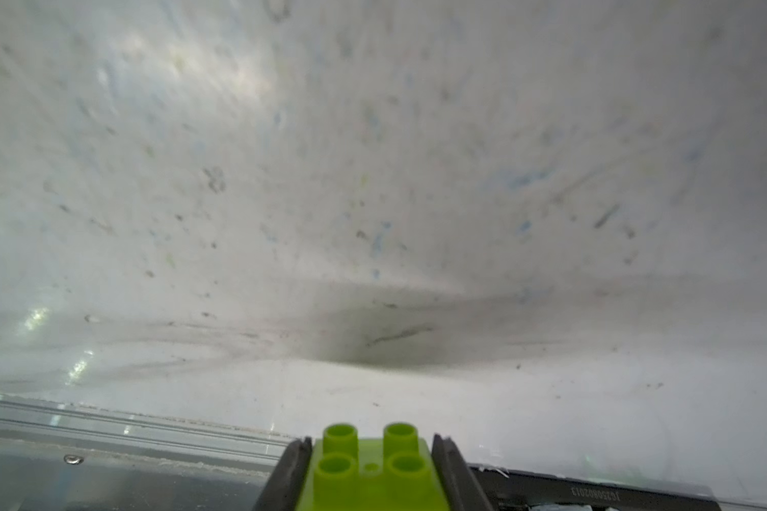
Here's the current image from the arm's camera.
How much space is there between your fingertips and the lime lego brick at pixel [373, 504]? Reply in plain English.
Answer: 2.8cm.
